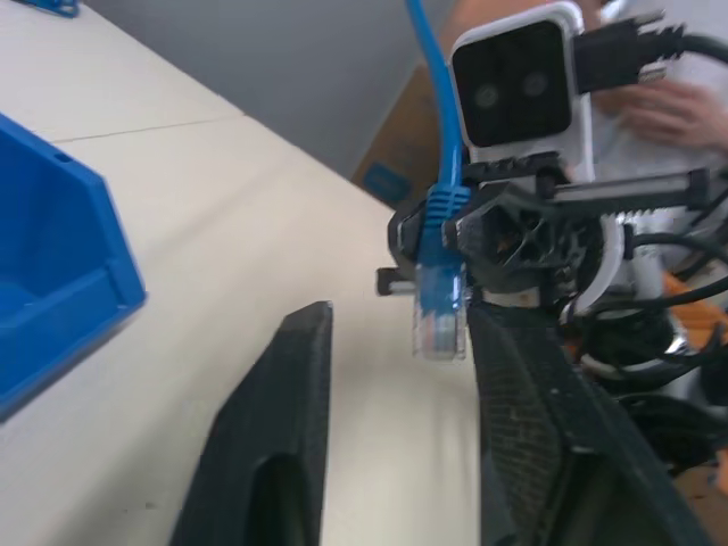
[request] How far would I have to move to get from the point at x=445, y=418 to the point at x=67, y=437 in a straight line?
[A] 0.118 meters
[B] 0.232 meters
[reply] B
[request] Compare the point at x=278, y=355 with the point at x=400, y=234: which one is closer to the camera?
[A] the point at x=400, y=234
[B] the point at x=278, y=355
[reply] B
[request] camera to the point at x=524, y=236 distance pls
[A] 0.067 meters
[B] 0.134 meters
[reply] B
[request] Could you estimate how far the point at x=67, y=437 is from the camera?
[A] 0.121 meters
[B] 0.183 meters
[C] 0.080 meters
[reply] B
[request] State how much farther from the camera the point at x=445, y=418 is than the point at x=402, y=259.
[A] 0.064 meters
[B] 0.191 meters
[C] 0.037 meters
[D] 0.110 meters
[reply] B
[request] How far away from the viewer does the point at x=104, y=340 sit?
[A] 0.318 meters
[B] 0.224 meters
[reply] B
